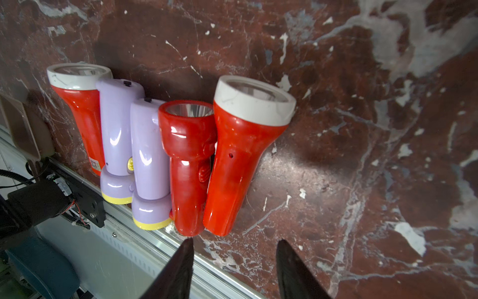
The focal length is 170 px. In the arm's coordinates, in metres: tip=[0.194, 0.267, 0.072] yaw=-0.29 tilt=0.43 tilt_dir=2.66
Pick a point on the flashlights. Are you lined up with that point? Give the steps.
Flashlights: at (233, 155)
Spot straight below the gripper: (264, 184)
Gap right in the image: about -0.012 m
Gap up in the image: about 0.040 m
Image right, in the arm's axes = (cos(yaw), sin(yaw)) = (cos(-0.29), sin(-0.29)) = (0.958, -0.286)
Image up, in the arm's axes = (-sin(yaw), cos(yaw)) = (0.286, 0.958)
Move = gap right * image right + gap up * image up = -0.012 * (0.958, -0.286) + 0.040 * (0.286, 0.958) = (0.000, 0.042) m
Goal = tip + move = (0.194, 0.267) + (0.000, 0.042) = (0.194, 0.309) m
Length of the move = sqrt(0.000^2 + 0.042^2) = 0.042 m
Lined up (within 0.02 m)? 0.042 >= 0.02, so no
